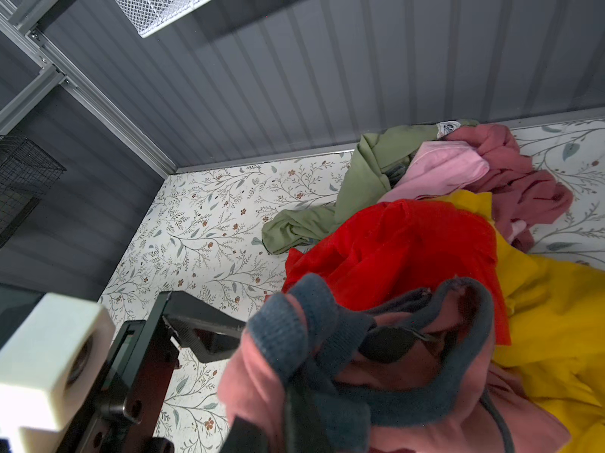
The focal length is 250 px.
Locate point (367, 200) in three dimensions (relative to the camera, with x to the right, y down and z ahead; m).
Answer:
(0.095, -0.038, 0.396)

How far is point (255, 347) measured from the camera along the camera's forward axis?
0.246 ft

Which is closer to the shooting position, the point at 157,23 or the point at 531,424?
the point at 531,424

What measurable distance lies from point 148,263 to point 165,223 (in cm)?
11.7

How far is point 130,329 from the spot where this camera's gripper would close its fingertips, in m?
0.12

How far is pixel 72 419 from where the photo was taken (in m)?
0.12

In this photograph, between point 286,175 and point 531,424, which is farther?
point 286,175

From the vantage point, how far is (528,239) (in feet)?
1.19

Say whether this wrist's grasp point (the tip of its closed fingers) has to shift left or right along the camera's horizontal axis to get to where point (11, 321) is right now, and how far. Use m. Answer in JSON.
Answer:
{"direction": "left", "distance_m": 0.082}

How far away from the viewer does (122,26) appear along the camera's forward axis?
47.6 cm

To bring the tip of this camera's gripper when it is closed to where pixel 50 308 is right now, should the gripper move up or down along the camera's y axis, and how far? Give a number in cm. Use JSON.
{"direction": "up", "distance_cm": 2.2}

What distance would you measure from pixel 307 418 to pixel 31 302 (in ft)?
0.32

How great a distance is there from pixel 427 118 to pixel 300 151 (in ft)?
0.93

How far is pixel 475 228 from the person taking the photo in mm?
261

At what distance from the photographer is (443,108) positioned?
0.50m

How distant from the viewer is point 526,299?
0.900 ft

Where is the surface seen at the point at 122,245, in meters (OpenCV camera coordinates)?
(-0.560, 0.054, 0.738)

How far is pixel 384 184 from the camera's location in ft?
1.29

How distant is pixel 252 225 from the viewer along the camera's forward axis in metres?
0.57

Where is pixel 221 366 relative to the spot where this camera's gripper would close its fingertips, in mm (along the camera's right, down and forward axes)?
(-131, 178, 339)

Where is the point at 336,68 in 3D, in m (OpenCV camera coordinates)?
(0.059, -0.272, 0.472)

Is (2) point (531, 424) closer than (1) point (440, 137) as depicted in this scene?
Yes

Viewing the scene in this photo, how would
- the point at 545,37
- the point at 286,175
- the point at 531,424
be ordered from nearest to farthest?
the point at 531,424 < the point at 545,37 < the point at 286,175

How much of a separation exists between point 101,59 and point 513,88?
2.755 feet

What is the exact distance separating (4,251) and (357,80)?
2.711 ft

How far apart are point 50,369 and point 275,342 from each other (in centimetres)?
6.9

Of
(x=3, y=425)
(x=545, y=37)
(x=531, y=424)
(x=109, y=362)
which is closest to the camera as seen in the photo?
(x=3, y=425)
